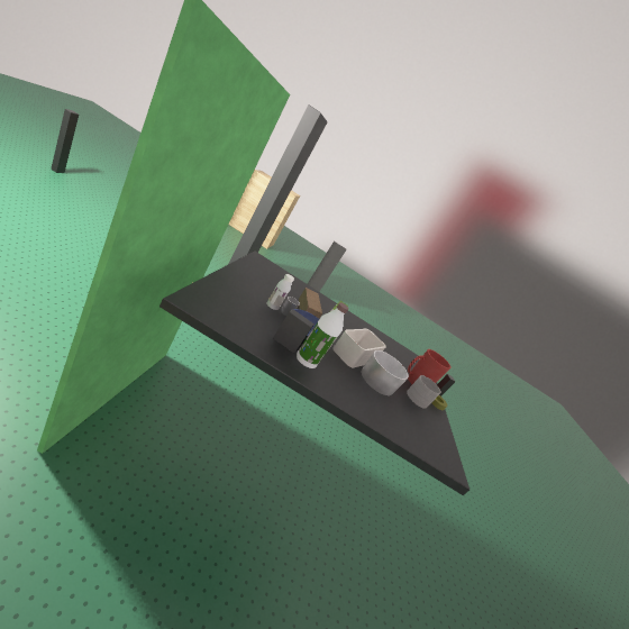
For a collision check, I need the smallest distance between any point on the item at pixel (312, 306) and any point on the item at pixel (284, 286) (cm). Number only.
8.4
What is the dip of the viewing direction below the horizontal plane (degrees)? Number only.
22
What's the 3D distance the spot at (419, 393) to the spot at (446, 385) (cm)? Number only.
17.4
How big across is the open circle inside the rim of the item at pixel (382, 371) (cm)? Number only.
12.3
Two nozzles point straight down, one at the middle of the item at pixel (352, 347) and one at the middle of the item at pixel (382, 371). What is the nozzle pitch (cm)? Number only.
12.0
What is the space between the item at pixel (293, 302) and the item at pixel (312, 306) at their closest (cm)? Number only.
3.3
